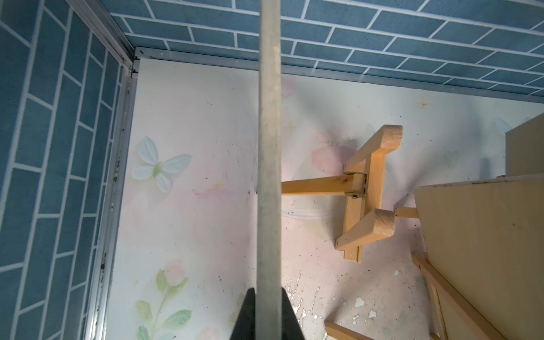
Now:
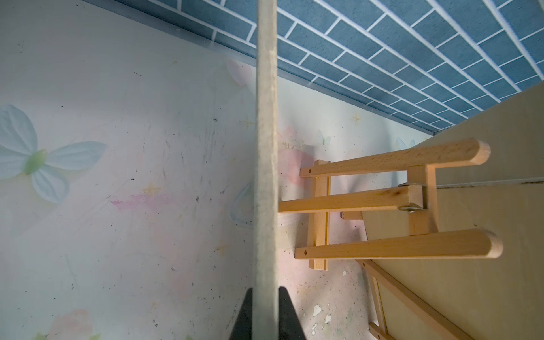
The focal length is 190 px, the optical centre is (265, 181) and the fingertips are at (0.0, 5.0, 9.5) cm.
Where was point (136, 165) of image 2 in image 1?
[208, 168]
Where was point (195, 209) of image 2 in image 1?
[247, 200]
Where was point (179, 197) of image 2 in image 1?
[236, 190]
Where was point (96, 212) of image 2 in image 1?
[186, 200]
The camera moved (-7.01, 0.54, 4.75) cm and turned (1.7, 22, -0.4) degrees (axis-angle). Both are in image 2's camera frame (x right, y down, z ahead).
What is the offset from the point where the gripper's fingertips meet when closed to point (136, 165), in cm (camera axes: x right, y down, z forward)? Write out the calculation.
Same point in image 1: (208, 168)
Lens distortion: small, but non-square pixels can throw off triangulation
Estimated depth: about 27.2 cm
Right of the camera = (x - centre x) * depth / focal length = (136 - 265) * 27.2 / 190 = -18.5 cm
Down from the camera = (y - centre y) * depth / focal length = (165 - 181) * 27.2 / 190 = -2.3 cm
Offset = (right, down, depth) - fingertips = (-18.5, -2.3, 27.2) - (0.0, 5.0, 9.5) = (-18.5, -7.3, 17.7) cm
Would the fingertips close on that exact spot? no
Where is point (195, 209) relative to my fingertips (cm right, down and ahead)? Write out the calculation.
Same point in image 1: (247, 200)
Lens distortion: small
Corrected for the turn = (247, 200) rotated by (-1.7, -22, 0.4) degrees = (166, 208)
Shift in x = 166 - 195 = -29 px
Pixels from centre = 166 - 265 = -99 px
Depth = (focal length * move right - pixels from centre * move ahead) / shift = (190 * (-7.01) - (-99) * 4.75) / (-29) = (-1331.9 - (-470.25)) / (-29) = -861.65 / (-29) = 29.7 cm
Right of the camera: about -10.9 cm
Down from the camera: about 4.0 cm
Offset = (right, down, depth) - fingertips = (-10.9, 4.0, 29.7) - (0.0, 5.0, 9.5) = (-10.9, -1.0, 20.2) cm
Would the fingertips close on that exact spot? no
